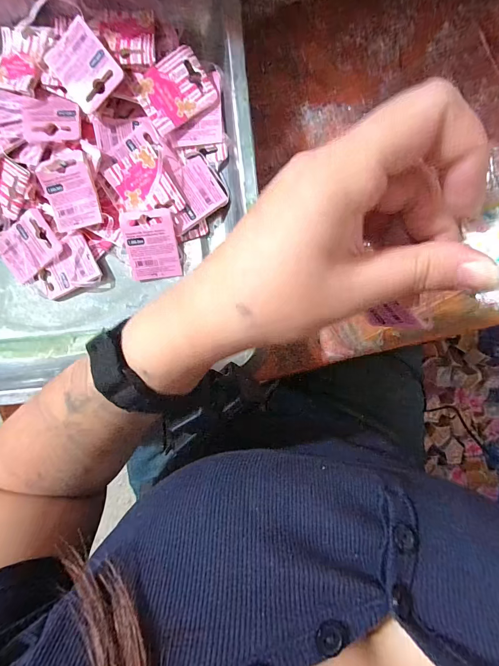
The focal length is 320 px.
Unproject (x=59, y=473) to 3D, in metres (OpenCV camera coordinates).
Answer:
(-0.121, 0.089, 0.203)

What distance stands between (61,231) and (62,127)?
0.09 metres

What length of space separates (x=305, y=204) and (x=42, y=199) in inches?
11.13

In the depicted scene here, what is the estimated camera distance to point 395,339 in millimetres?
305

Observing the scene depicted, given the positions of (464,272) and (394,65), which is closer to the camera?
(464,272)

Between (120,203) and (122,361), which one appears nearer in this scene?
(122,361)

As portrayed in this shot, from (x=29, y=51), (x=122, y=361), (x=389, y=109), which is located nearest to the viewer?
(x=389, y=109)

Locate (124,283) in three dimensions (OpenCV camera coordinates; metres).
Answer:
(-0.118, -0.047, 0.303)

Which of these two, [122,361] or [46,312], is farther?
[46,312]

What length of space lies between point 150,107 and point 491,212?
267 mm

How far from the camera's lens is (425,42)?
0.28 m

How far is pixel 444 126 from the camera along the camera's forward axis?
0.11m

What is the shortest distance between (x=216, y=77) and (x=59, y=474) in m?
0.33

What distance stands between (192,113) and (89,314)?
8.00 inches

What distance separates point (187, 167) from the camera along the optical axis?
0.921 feet

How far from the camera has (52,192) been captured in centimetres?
28.0

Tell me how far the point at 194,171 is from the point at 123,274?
0.375ft

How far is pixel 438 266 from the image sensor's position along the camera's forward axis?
0.420 ft

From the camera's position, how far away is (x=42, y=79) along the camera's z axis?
267 millimetres

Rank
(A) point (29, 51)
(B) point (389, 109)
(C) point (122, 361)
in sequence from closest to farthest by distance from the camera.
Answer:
(B) point (389, 109) → (C) point (122, 361) → (A) point (29, 51)

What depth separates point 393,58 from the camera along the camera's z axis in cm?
28.6

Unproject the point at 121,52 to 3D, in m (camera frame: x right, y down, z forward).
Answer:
(-0.104, -0.228, 0.259)

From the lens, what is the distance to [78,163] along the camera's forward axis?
26.9 cm
